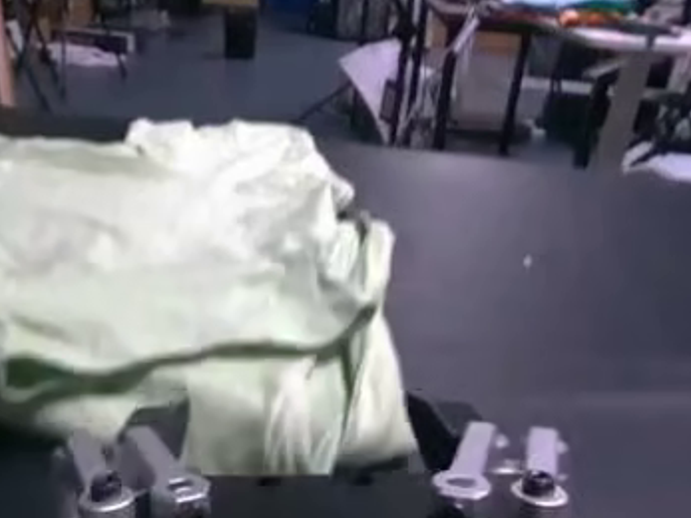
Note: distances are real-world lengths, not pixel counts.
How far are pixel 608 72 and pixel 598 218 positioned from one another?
1040mm

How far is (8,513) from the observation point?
209mm

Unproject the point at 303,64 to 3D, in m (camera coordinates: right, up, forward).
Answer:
(-0.332, 1.480, 4.994)

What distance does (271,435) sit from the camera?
9.89 inches

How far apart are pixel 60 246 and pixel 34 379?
0.113 m

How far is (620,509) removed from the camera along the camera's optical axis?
25.3 centimetres

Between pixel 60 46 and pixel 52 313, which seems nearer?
pixel 52 313

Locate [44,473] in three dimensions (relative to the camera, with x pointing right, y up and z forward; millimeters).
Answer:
(-109, -78, 227)

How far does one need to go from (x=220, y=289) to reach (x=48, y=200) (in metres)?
0.154

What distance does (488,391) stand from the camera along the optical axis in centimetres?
30.6

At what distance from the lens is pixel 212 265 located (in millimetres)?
337

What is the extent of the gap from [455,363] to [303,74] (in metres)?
4.607

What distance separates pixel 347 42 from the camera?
6.003 m

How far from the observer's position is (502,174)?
0.572 metres

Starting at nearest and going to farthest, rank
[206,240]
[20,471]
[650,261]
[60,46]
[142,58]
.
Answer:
[20,471], [206,240], [650,261], [60,46], [142,58]

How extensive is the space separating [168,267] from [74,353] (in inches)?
3.26

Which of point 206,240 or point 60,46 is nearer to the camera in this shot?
point 206,240

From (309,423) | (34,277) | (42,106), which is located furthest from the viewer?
(42,106)

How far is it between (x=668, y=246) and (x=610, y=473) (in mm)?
250

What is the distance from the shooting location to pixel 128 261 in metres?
0.336

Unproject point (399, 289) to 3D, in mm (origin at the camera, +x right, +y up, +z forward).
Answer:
(29, -17, 379)

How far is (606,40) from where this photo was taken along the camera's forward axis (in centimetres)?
138.2

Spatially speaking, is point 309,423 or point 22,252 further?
point 22,252
